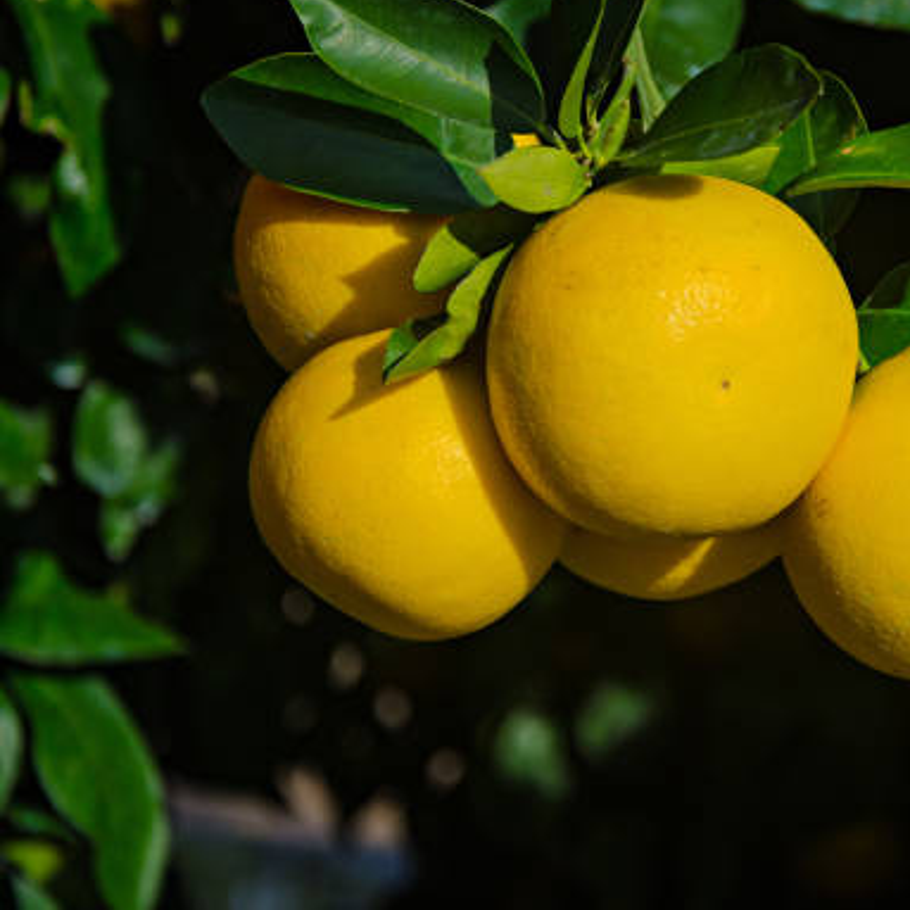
- Tell me how far into the scene the yellow citrus fruit near [671, 357] sits, measured from the camera. Give it in centimeters. Digits only.
= 59.0
- Less than 150cm between the lens and the cluster of grapefruit? Yes or no?
= yes
- Camera distance of the spot at [300, 72] (centimeters)? Digits only.
= 65.9
- Please tell me the depth of the spot at [590, 369] as seen from the camera. Give it in centimeters. Digits only.
= 59.1
